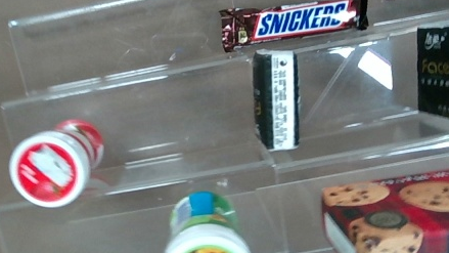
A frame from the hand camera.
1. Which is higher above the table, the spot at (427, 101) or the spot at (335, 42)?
The spot at (427, 101)
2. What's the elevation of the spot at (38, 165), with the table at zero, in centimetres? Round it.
17 cm
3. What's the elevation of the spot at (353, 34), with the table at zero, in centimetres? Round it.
3 cm
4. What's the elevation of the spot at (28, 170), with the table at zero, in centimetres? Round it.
17 cm
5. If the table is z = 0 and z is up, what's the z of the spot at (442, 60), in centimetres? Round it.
13 cm
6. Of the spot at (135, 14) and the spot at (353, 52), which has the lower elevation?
The spot at (135, 14)
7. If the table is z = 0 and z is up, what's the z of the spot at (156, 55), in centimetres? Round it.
0 cm
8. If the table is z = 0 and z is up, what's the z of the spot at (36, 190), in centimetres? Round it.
17 cm
